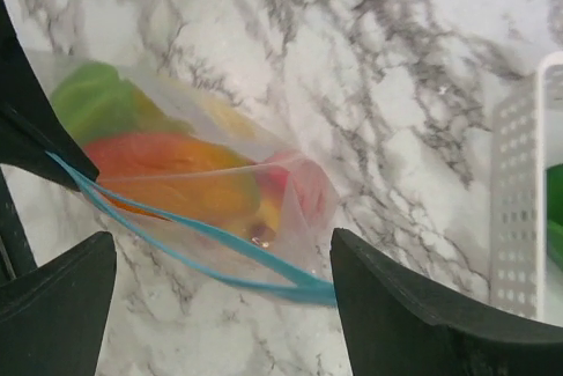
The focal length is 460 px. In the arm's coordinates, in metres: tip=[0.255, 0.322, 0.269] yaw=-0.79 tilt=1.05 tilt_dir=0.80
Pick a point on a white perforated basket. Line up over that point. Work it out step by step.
White perforated basket: pixel (552, 123)
Spot straight below the gripper: (245, 251)
Error right in the image ≈ 0.272 m
Error up in the image ≈ 0.109 m
Image right, in the arm's axes = (cos(yaw), sin(yaw)) = (cos(-0.79), sin(-0.79)) = (0.704, -0.710)
Image up, in the arm's axes = (-sin(yaw), cos(yaw)) = (0.710, 0.704)
Move = error right * image right + error up * image up = 0.272 * (0.704, -0.710) + 0.109 * (0.710, 0.704) = (0.269, -0.116) m
New position = tip + move = (0.255, 0.322) + (0.269, -0.116) = (0.524, 0.206) m
Distance to move = sqrt(0.269^2 + (-0.116)^2) = 0.293 m
Lined up before the move (within 0.02 m)? 0.293 >= 0.02, so no
